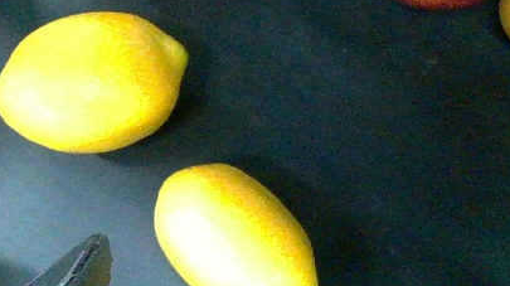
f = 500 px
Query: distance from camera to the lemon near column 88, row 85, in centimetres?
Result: 21.5 centimetres
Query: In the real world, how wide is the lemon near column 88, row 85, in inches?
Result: 3.0 inches
